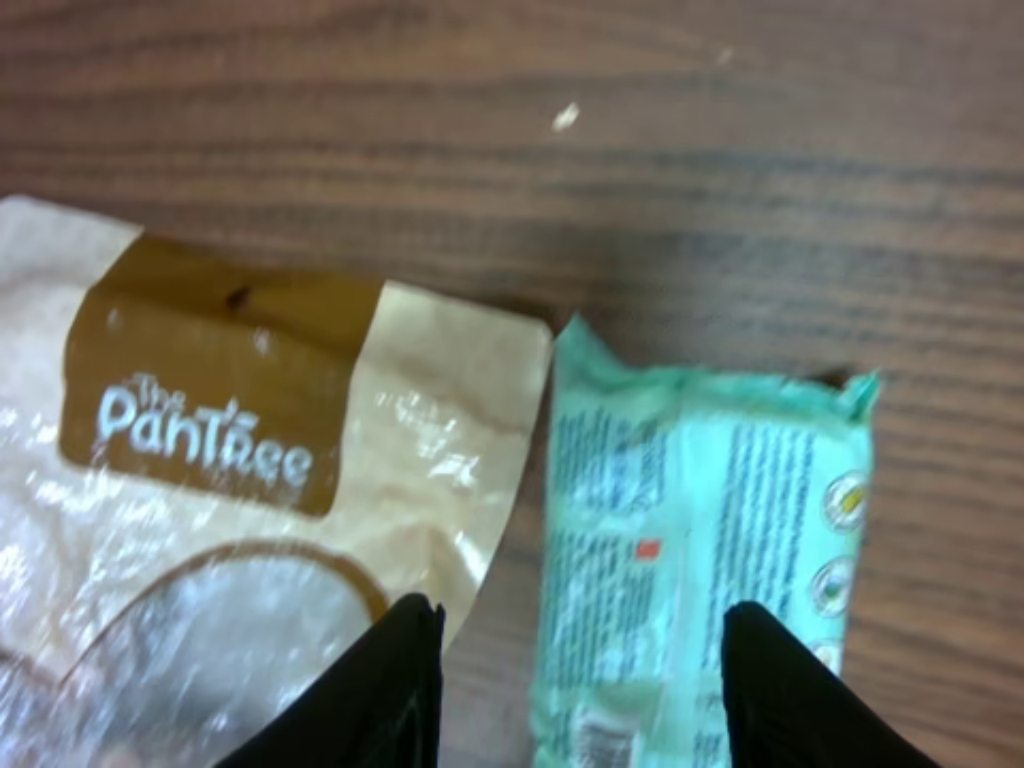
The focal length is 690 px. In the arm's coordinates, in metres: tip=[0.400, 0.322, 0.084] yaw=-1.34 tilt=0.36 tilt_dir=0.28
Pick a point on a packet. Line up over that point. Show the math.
Packet: at (707, 461)
Going straight down, the gripper lands at: (605, 513)
Gap right in the image ≈ 0.023 m
Gap up in the image ≈ 0.013 m
Image right, in the arm's axes = (cos(yaw), sin(yaw)) = (cos(-1.34), sin(-1.34)) = (0.229, -0.973)
Image up, in the arm's axes = (-sin(yaw), cos(yaw)) = (0.973, 0.229)
Move = gap right × image right + gap up × image up = 0.023 × (0.229, -0.973) + 0.013 × (0.973, 0.229) = (0.018, -0.019) m
Goal = tip + move = (0.400, 0.322) + (0.018, -0.019) = (0.418, 0.303) m
Distance to move = √(0.018² + (-0.019)²) = 0.026 m
Lined up already (within 0.02 m)? 0.026 ≥ 0.02, so no
